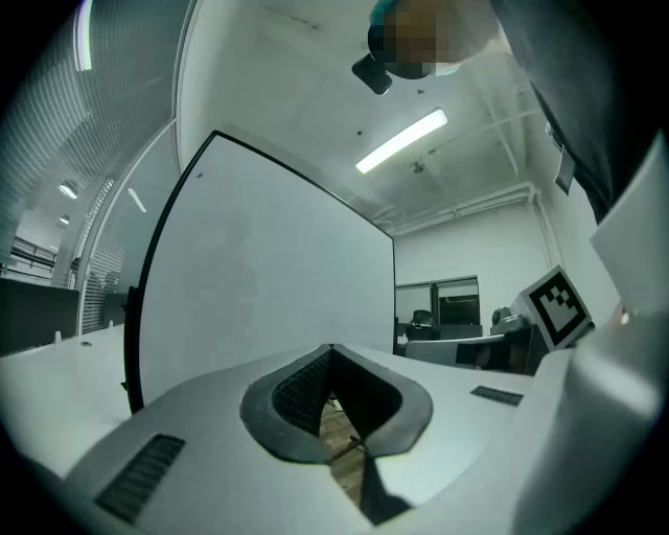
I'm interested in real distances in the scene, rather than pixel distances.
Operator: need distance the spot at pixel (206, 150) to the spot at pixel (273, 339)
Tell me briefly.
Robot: Just about 58.9 centimetres.
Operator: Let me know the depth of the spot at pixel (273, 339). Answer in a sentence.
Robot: It's 40.3 centimetres away.
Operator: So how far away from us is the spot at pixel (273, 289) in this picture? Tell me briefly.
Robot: Maybe 42.9 centimetres.
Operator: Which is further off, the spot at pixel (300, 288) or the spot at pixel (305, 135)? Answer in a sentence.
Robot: That would be the spot at pixel (305, 135).
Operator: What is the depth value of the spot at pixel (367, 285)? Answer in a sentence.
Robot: The spot at pixel (367, 285) sits about 72.0 centimetres away.
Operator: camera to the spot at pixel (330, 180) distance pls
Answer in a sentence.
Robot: I'd estimate 234.3 centimetres.
